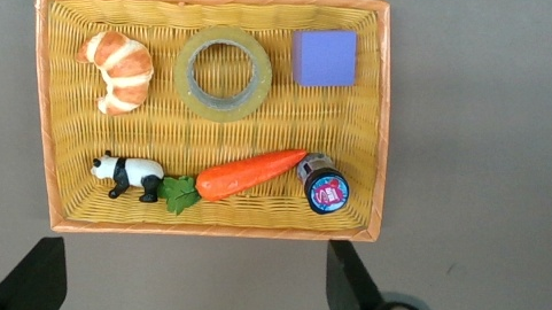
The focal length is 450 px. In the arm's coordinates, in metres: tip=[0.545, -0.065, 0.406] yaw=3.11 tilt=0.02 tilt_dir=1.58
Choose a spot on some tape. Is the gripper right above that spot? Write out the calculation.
Tape: at (216, 109)
Where the gripper would land: (215, 116)
Gap right in the image ≈ 0.002 m
Gap up in the image ≈ 0.008 m
Image right, in the arm's axes = (cos(yaw), sin(yaw)) = (cos(3.11), sin(3.11)) = (-1.000, 0.032)
Image up, in the arm's axes = (-sin(yaw), cos(yaw)) = (-0.032, -1.000)
Move = gap right · image right + gap up · image up = 0.002 · (-1.000, 0.032) + 0.008 · (-0.032, -1.000) = (-0.002, -0.008) m
New position = tip + move = (0.545, -0.065) + (-0.002, -0.008) = (0.543, -0.073) m
Length of the move = √((-0.002)² + (-0.008)²) = 0.008 m
Lined up (within 0.02 m)? 0.008 < 0.02, so yes
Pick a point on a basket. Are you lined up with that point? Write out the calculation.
Basket: at (341, 122)
Where the gripper would land: (215, 116)
Gap right in the image ≈ 0.161 m
Gap up in the image ≈ -0.017 m
Image right, in the arm's axes = (cos(yaw), sin(yaw)) = (cos(3.11), sin(3.11)) = (-1.000, 0.032)
Image up, in the arm's axes = (-sin(yaw), cos(yaw)) = (-0.032, -1.000)
Move = gap right · image right + gap up · image up = 0.161 · (-1.000, 0.032) + (-0.017) · (-0.032, -1.000) = (-0.160, 0.022) m
New position = tip + move = (0.545, -0.065) + (-0.160, 0.022) = (0.385, -0.043) m
Length of the move = √((-0.160)² + 0.022²) = 0.162 m
Lined up (within 0.02 m)? 0.162 ≥ 0.02, so no
